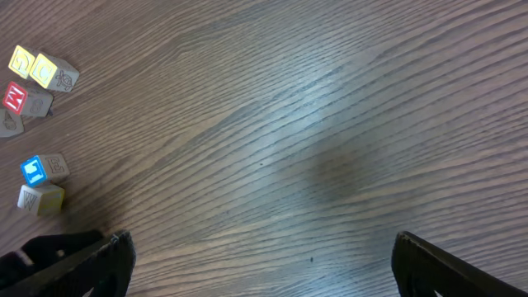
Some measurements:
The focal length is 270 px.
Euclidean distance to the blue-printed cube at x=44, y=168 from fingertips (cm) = 32.8
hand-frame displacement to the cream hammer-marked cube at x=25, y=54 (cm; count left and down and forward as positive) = 27.0, -4.2, 24.3
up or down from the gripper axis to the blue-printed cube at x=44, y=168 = down
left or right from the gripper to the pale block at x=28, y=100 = left
